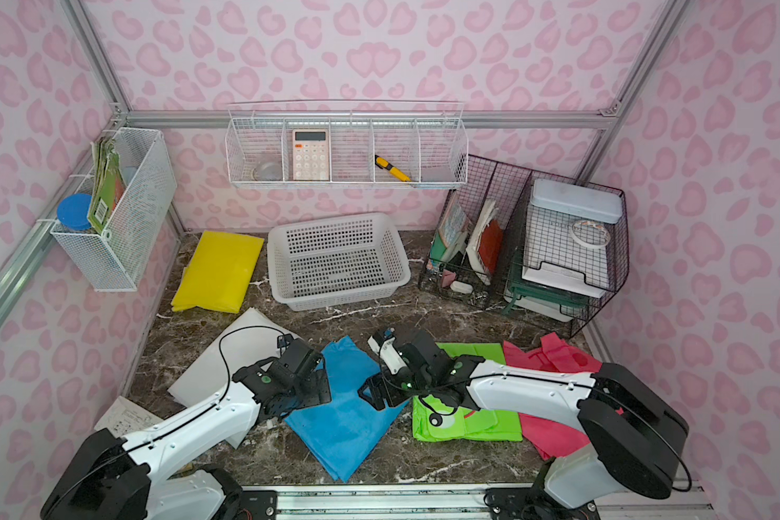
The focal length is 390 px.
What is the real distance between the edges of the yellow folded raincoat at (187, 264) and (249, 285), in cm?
20.5
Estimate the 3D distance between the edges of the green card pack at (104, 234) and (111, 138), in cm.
17.8
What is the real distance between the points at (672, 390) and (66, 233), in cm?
124.8
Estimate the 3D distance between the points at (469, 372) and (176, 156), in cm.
92.1
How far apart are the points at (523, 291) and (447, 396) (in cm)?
43.3
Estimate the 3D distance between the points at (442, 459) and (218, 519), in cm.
44.0
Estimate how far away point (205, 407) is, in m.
0.530
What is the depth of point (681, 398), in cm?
82.6
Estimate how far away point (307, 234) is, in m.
1.126
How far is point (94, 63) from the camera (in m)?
0.846
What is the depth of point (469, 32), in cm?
85.3
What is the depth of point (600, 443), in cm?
45.1
